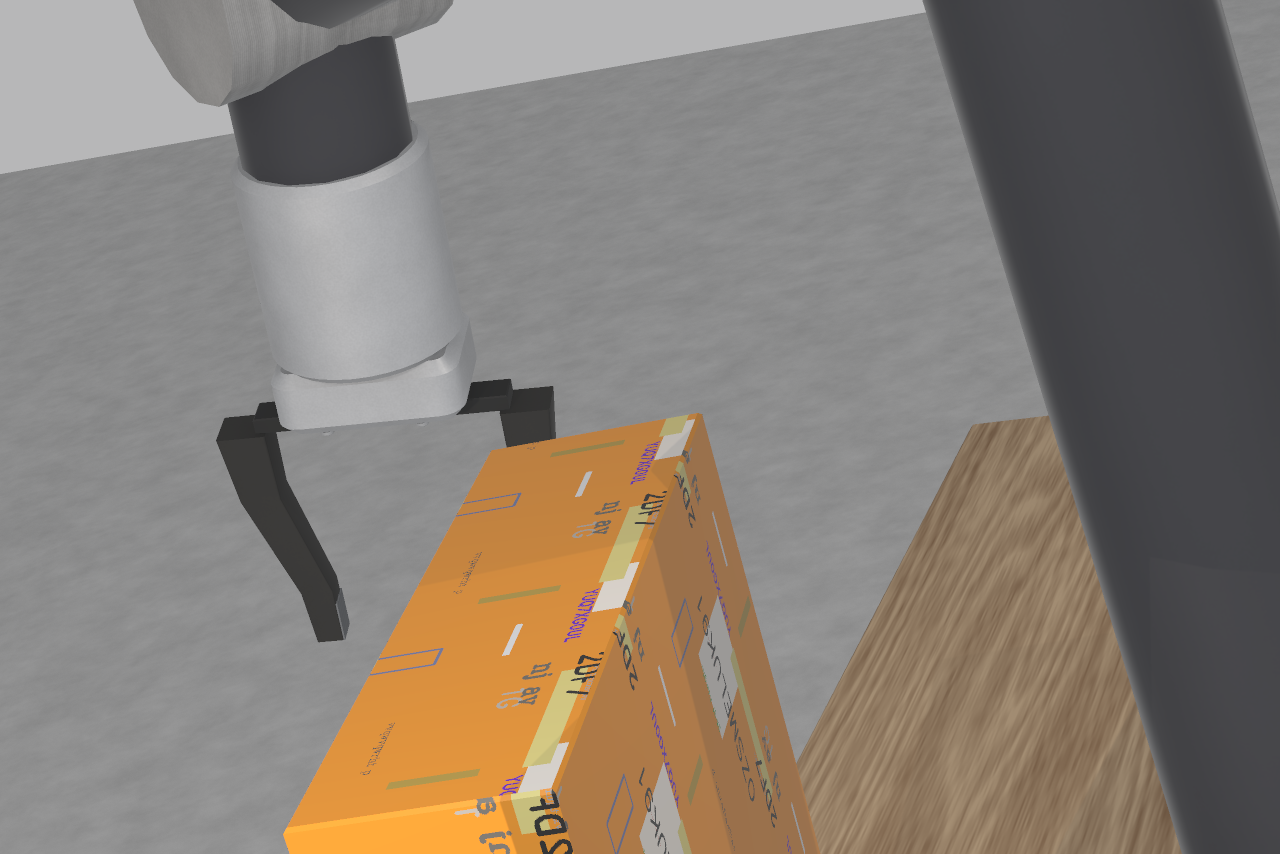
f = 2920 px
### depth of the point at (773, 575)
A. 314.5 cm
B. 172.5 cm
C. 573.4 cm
A.

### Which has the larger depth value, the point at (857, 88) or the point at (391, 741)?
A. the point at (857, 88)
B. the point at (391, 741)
A.

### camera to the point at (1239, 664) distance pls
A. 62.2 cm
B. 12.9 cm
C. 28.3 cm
A.

